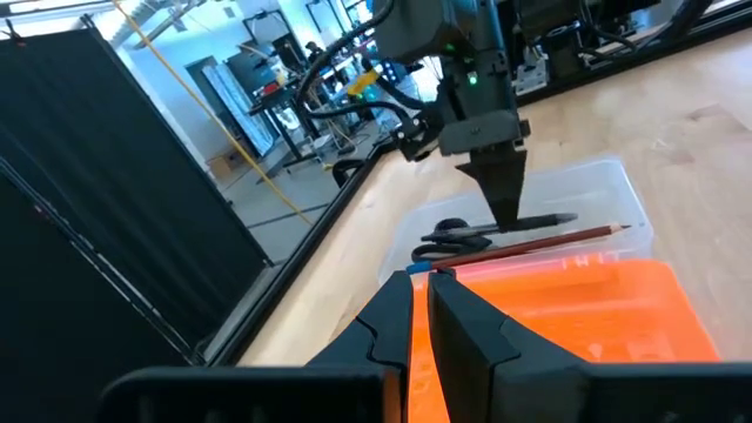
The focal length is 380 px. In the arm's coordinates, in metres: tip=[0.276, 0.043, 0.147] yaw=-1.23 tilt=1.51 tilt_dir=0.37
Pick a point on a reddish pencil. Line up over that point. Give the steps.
Reddish pencil: pixel (552, 239)
Going straight down, the gripper lands: below the picture
Gap right in the picture ~ 0.086 m
Gap up in the picture ~ 0.190 m
Picture right, in the arm's axes = (cos(yaw), sin(yaw)) = (cos(-1.23), sin(-1.23)) = (0.334, -0.942)
Picture up, in the arm's axes = (-sin(yaw), cos(yaw)) = (0.942, 0.334)
Move = gap right * picture right + gap up * picture up = 0.086 * (0.334, -0.942) + 0.190 * (0.942, 0.334) = (0.208, -0.018) m
New position = tip + move = (0.276, 0.043) + (0.208, -0.018) = (0.484, 0.025) m
Distance to move = sqrt(0.208**2 + (-0.018)**2) = 0.209 m
Already lined up (within 0.02 m)? 0.209 >= 0.02, so no
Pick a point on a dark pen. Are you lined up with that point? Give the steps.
Dark pen: pixel (535, 221)
Going straight down, the gripper lands: below the picture
Gap right in the picture ~ 0.082 m
Gap up in the picture ~ 0.217 m
Picture right, in the arm's axes = (cos(yaw), sin(yaw)) = (cos(-1.23), sin(-1.23)) = (0.334, -0.942)
Picture up, in the arm's axes = (-sin(yaw), cos(yaw)) = (0.942, 0.334)
Move = gap right * picture right + gap up * picture up = 0.082 * (0.334, -0.942) + 0.217 * (0.942, 0.334) = (0.232, -0.005) m
New position = tip + move = (0.276, 0.043) + (0.232, -0.005) = (0.508, 0.038) m
Distance to move = sqrt(0.232**2 + (-0.005)**2) = 0.232 m
Lined up (within 0.02 m)? 0.232 >= 0.02, so no
